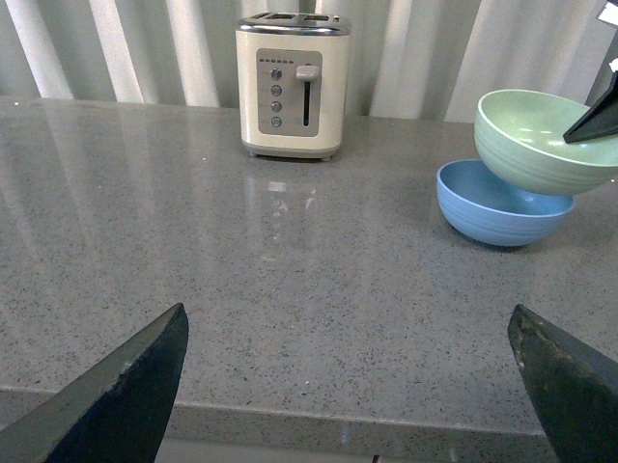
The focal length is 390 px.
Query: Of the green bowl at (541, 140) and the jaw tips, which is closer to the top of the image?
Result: The green bowl at (541, 140) is closer to the top edge than the jaw tips.
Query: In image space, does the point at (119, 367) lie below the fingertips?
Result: Yes.
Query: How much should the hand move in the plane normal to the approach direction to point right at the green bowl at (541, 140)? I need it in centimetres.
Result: Shift 24.5cm right and 4.7cm down.
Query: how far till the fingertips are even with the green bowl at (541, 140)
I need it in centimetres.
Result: The green bowl at (541, 140) is 33.5cm ahead.
